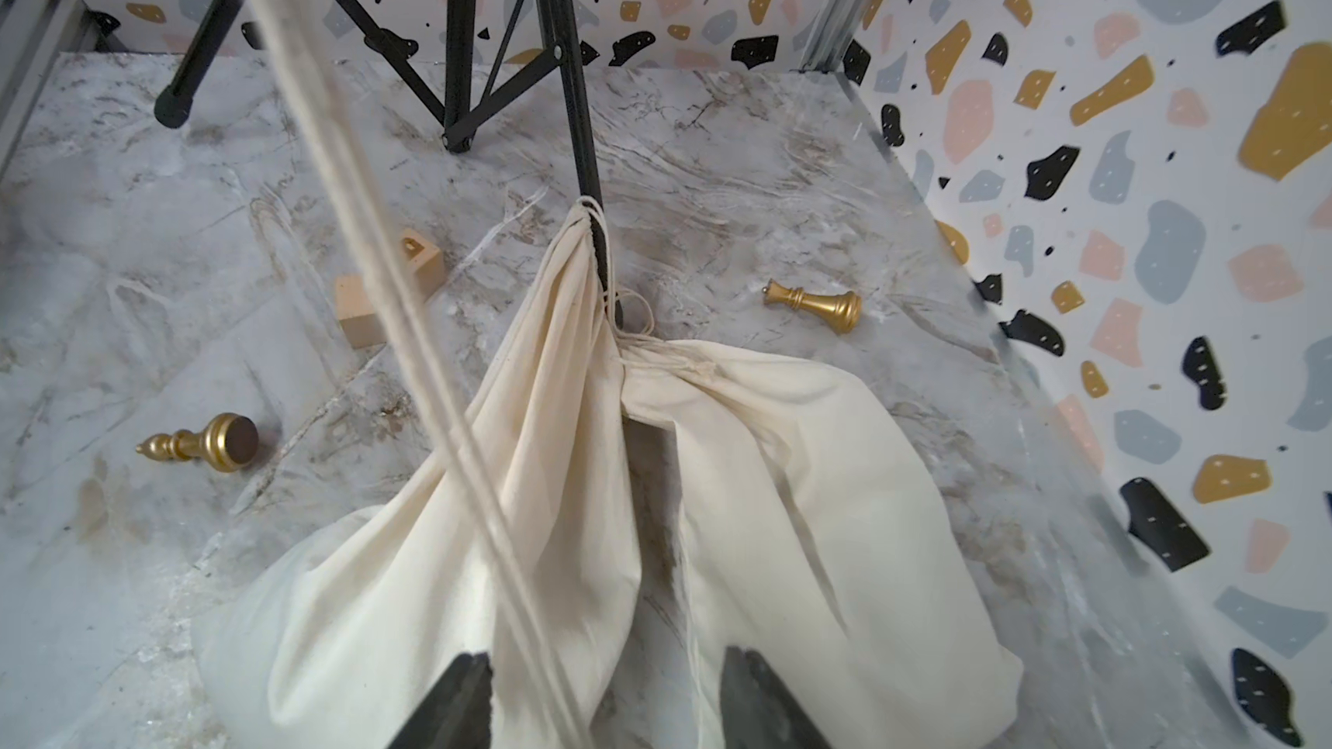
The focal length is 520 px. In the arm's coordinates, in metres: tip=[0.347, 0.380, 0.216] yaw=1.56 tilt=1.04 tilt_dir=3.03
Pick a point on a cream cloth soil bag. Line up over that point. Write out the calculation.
Cream cloth soil bag: at (826, 576)
Where the gripper would land: (562, 707)
Error right in the image: about 0.110 m
Error up in the image: about 0.048 m
Image right, in the arm's axes = (cos(yaw), sin(yaw)) = (cos(1.56), sin(1.56)) = (0.011, 1.000)
Image up, in the arm's axes = (-sin(yaw), cos(yaw)) = (-1.000, 0.011)
Move = error right * image right + error up * image up = 0.110 * (0.011, 1.000) + 0.048 * (-1.000, 0.011) = (-0.047, 0.111) m
Goal = tip + move = (0.347, 0.380) + (-0.047, 0.111) = (0.300, 0.491) m
Distance to move = sqrt((-0.047)^2 + 0.111^2) = 0.121 m
Lined up already (within 0.02 m)? 0.121 >= 0.02, so no
